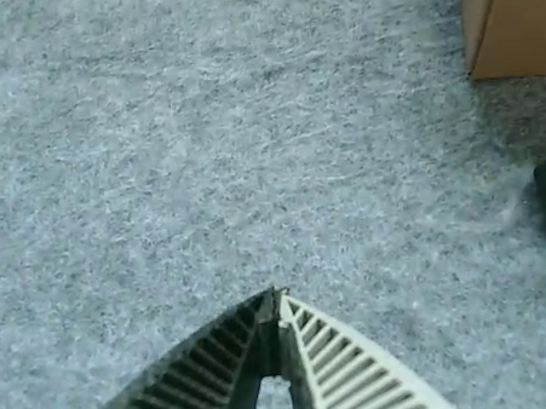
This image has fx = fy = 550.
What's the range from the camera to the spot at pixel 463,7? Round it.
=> 18 cm
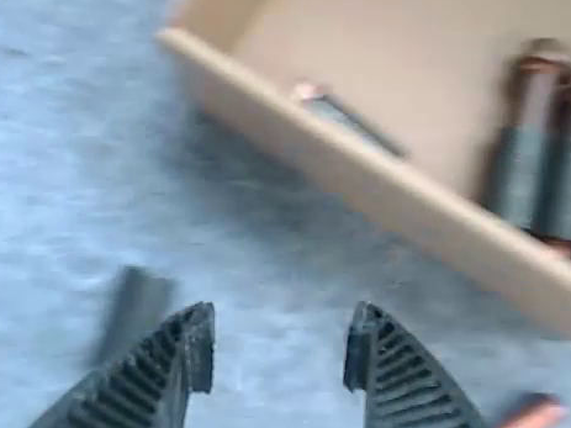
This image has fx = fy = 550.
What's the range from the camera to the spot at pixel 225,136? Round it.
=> 20 cm
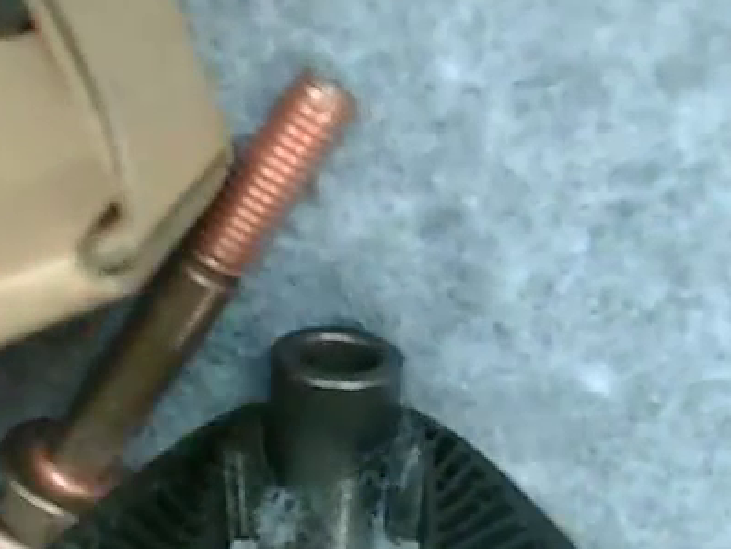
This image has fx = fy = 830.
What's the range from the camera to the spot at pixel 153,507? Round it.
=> 10 cm
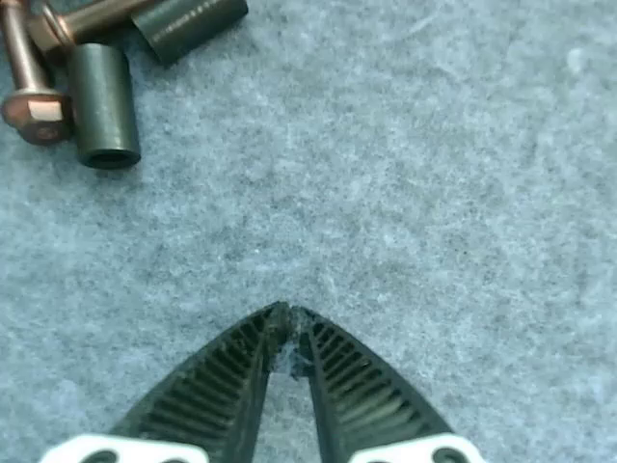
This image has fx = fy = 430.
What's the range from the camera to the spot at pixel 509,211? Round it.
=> 14 cm
